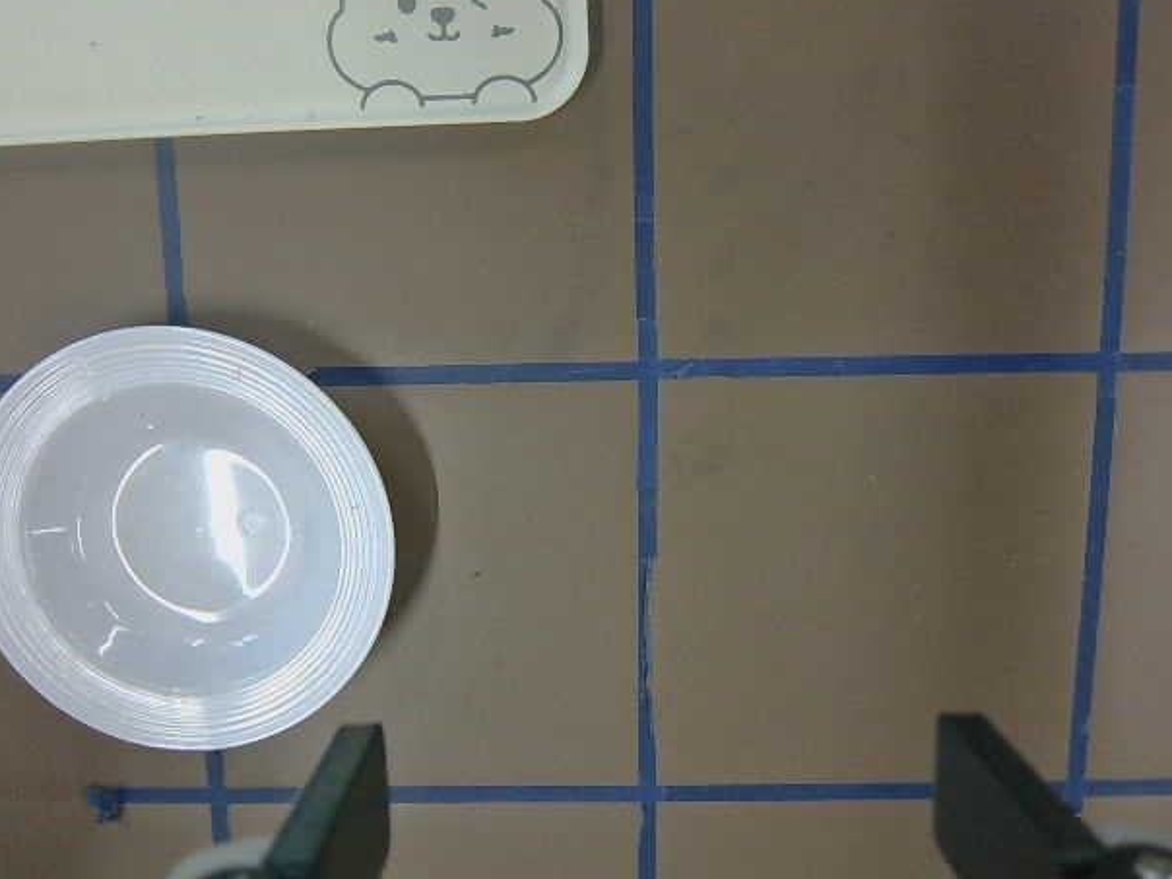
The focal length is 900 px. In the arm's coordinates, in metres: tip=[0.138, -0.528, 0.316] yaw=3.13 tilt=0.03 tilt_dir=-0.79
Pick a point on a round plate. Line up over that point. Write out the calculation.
Round plate: at (181, 534)
Spot straight below the gripper: (625, 467)
Offset right in the image ~ -0.240 m
Offset up in the image ~ -0.032 m
Image right, in the arm's axes = (cos(yaw), sin(yaw)) = (cos(3.13), sin(3.13)) = (-1.000, 0.012)
Image up, in the arm's axes = (-sin(yaw), cos(yaw)) = (-0.012, -1.000)
Move = offset right * image right + offset up * image up = -0.240 * (-1.000, 0.012) + (-0.032) * (-0.012, -1.000) = (0.240, 0.029) m
Goal = tip + move = (0.138, -0.528) + (0.240, 0.029) = (0.378, -0.499) m
Length of the move = sqrt(0.240**2 + 0.029**2) = 0.242 m
Lined up before the move (within 0.02 m)? 0.242 >= 0.02, so no
